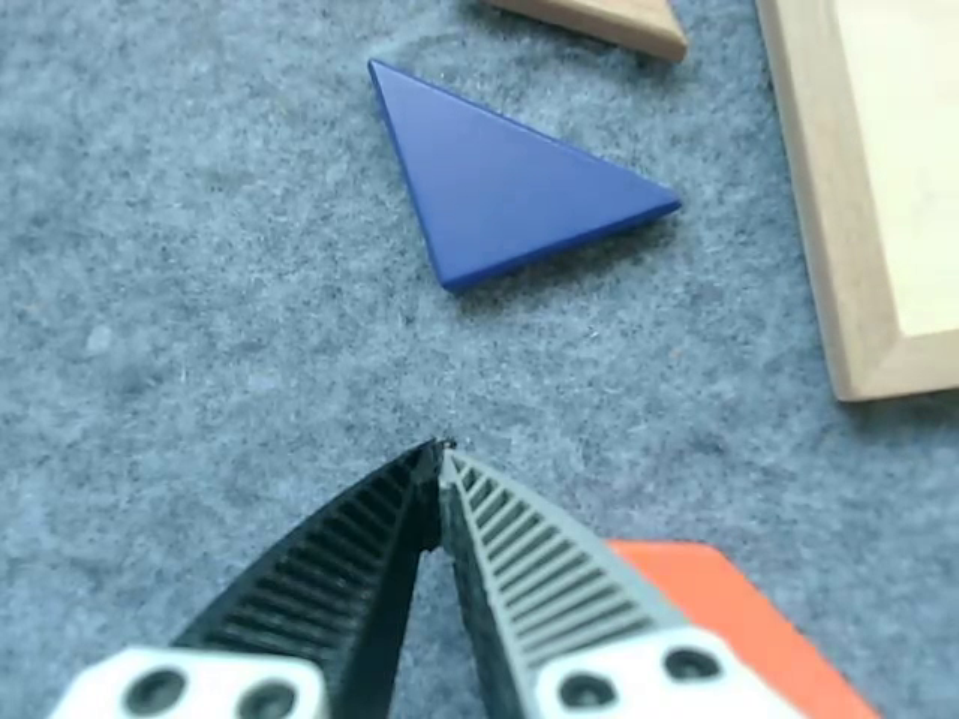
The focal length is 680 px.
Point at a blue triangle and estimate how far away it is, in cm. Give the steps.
Pixel: (507, 195)
Opposite edges: (456, 289), (527, 127)
Size in the image = sqrt((527 - 456)^2 + (289 - 127)^2) = 177 px
Physical size ≈ 3.2 cm
Depth = focal length * physical size / size in the image = 680 * 3.2 / 177 = 12.3 cm
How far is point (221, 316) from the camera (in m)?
0.140
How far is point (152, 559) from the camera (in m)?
0.138
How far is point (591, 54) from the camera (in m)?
0.133
